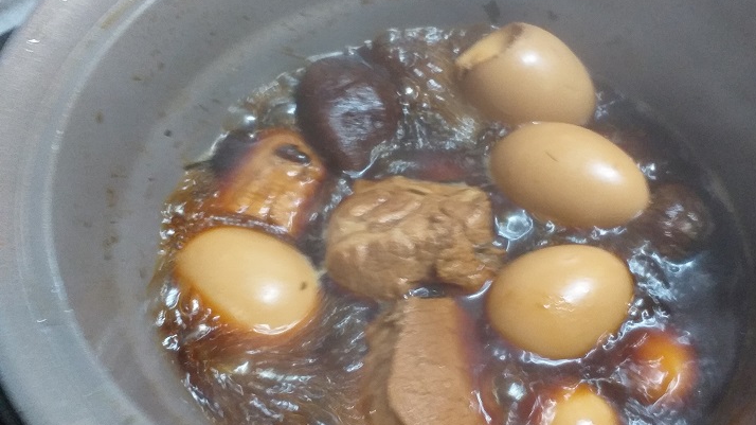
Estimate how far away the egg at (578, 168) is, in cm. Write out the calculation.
Edges: (493, 147), (649, 203)
Real span ≈ 5.8 cm
Span in the image = √((649 − 493)² + (203 − 147)²) = 166 px
Focal length ≈ 640 px
Distance = focal length × real span ÷ span in the image = 640 × 5.8 ÷ 166 = 22.4 cm
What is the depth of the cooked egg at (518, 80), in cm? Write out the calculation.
Edges: (459, 73), (589, 73)
Real span ≈ 4.9 cm
Span in the image = 589 − 459 = 130 px
Distance = focal length × real span ÷ span in the image = 640 × 4.9 ÷ 130 = 24.1 cm
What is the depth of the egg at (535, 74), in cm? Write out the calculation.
Edges: (459, 74), (589, 74)
Real span ≈ 4.9 cm
Span in the image = 589 − 459 = 130 px
Distance = focal length × real span ÷ span in the image = 640 × 4.9 ÷ 130 = 24.1 cm
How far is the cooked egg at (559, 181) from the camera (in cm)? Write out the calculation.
Edges: (494, 146), (648, 203)
Real span ≈ 5.7 cm
Span in the image = √((648 − 494)² + (203 − 146)²) = 164 px
Distance = focal length × real span ÷ span in the image = 640 × 5.7 ÷ 164 = 22.2 cm
